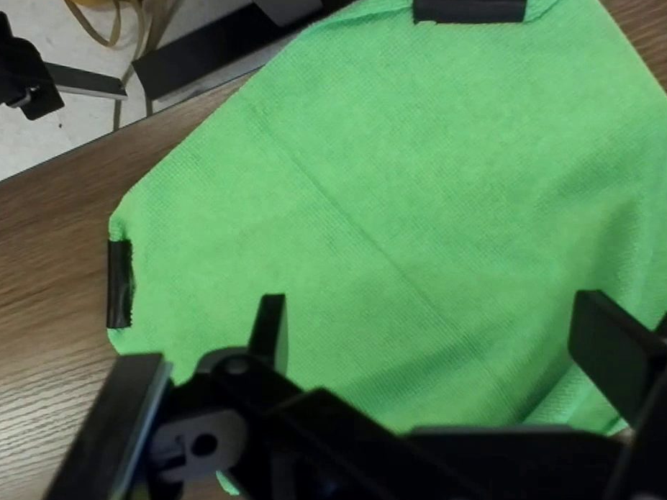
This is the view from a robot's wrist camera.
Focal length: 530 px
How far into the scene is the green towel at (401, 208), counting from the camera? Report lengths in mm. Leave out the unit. 281
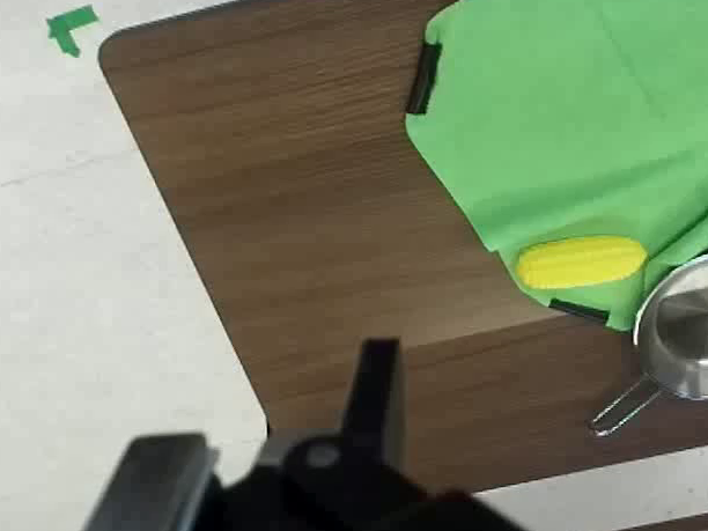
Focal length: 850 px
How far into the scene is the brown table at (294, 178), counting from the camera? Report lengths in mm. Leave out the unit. 613
